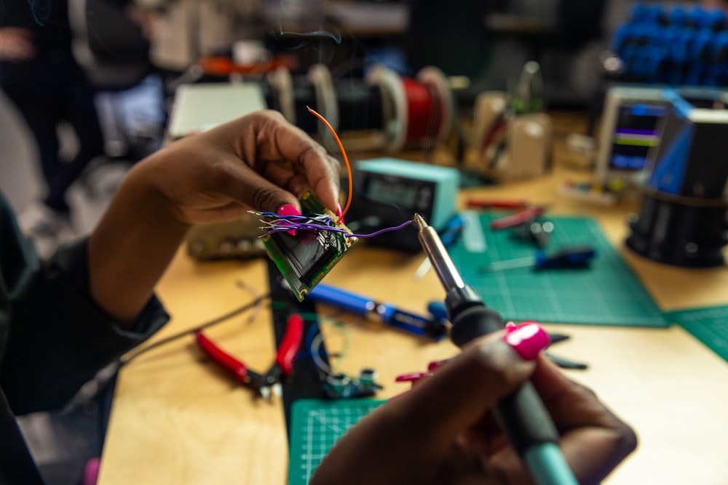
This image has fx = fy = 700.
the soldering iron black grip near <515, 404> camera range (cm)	31.3
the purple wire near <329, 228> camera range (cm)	37.0
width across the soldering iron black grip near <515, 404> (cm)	1.8
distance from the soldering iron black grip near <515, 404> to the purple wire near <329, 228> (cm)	13.0
